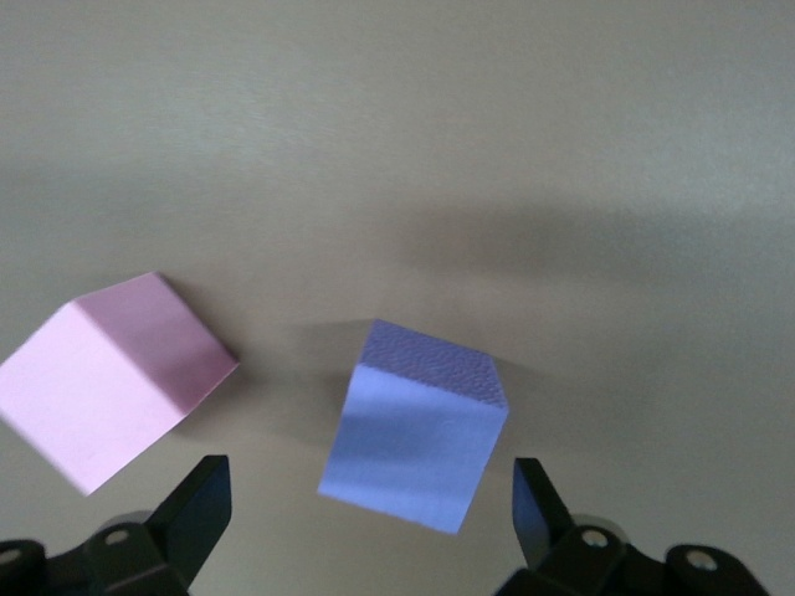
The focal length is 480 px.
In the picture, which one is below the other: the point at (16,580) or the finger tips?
the point at (16,580)
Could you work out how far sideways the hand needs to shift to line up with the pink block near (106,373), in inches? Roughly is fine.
4 inches left
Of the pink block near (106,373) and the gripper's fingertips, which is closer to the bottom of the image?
the gripper's fingertips
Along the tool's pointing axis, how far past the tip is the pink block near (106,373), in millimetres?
23 millimetres
